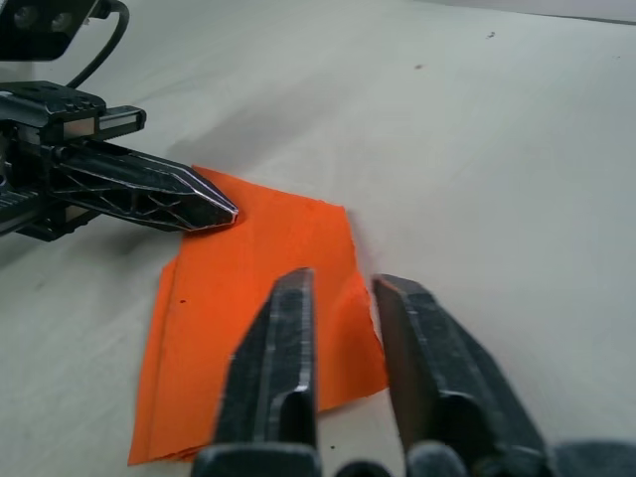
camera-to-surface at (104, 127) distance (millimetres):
185
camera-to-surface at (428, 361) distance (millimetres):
66
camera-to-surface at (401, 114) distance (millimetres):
182
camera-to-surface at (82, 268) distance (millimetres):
197
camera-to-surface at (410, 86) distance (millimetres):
194
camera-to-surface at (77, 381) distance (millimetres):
153
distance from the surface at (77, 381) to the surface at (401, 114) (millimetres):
180
